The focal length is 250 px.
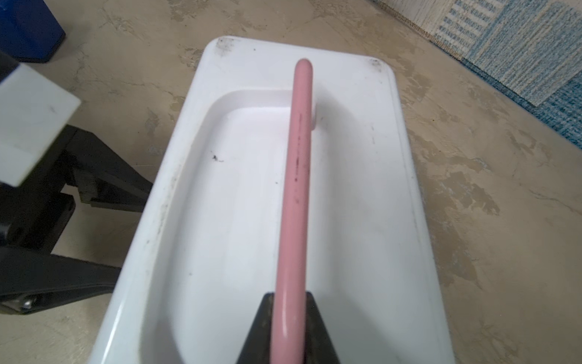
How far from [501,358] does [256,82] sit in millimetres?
285

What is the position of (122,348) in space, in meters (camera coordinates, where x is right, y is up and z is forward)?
(-0.058, -0.054, 0.089)

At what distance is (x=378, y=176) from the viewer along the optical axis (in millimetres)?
134

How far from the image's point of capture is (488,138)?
333mm

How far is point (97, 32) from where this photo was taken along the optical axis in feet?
1.157

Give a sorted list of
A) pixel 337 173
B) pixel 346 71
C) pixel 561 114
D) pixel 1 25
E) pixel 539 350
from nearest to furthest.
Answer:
pixel 337 173
pixel 346 71
pixel 539 350
pixel 1 25
pixel 561 114

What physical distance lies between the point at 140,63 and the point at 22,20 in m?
0.124

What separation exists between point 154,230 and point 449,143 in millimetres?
345

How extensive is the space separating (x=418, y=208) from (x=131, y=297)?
0.133m

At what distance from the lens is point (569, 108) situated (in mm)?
361

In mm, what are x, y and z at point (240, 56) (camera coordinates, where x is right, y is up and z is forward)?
(-34, 79, 163)

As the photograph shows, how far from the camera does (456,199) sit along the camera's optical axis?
0.285 meters

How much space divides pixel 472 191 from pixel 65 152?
14.75 inches

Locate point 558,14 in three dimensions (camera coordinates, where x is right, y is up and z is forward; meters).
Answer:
(0.355, 0.210, 0.327)

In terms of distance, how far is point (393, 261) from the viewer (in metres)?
0.115

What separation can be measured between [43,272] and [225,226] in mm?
95

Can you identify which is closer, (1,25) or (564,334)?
(564,334)

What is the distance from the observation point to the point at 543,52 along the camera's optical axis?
1.161ft

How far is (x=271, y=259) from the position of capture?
4.60 inches

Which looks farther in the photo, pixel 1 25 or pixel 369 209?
pixel 1 25

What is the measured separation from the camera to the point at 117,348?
8.9 cm

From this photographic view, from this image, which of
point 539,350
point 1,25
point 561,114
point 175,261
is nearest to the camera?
point 175,261
